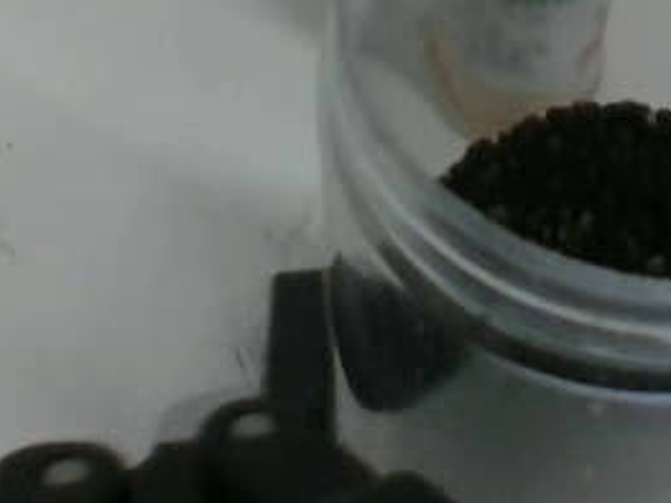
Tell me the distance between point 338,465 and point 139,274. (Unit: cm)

about 18.2 cm

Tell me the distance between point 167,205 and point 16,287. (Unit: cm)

about 3.4 cm

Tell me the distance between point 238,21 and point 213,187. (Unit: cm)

about 4.1 cm

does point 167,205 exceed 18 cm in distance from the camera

yes

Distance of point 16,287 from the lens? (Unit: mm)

about 312 mm

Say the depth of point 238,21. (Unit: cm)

about 33.5 cm

